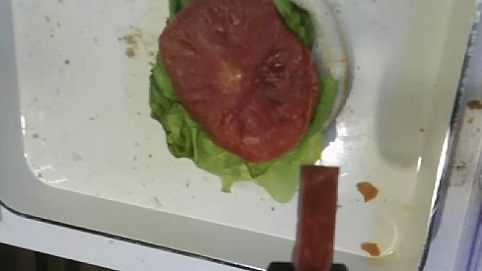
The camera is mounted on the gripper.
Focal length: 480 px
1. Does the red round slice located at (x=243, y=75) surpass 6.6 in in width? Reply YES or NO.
NO
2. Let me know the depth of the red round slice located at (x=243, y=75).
218 mm
